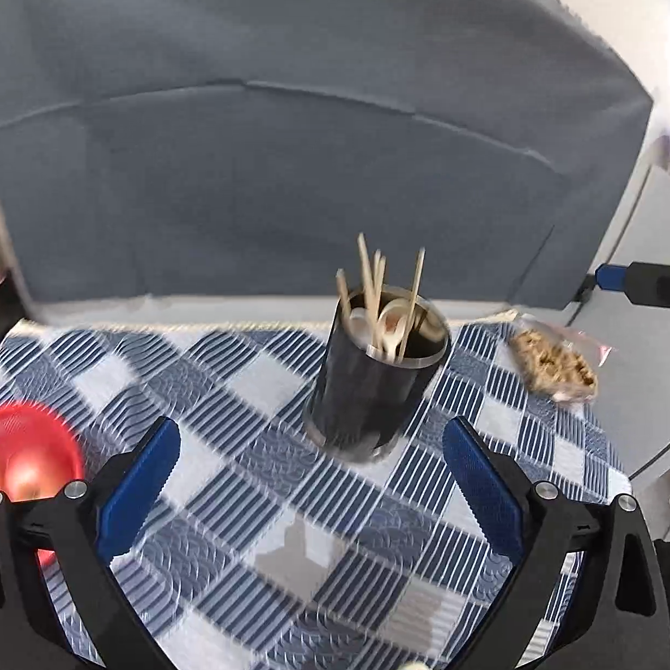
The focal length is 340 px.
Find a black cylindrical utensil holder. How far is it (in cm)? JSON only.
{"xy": [373, 392], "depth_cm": 26.9}
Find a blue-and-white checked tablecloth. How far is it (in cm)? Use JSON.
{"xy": [267, 517], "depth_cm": 28.8}
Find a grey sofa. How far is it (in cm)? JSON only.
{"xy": [311, 163], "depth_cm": 38.0}
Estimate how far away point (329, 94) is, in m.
0.32
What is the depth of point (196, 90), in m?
0.29
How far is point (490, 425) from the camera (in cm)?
40.7
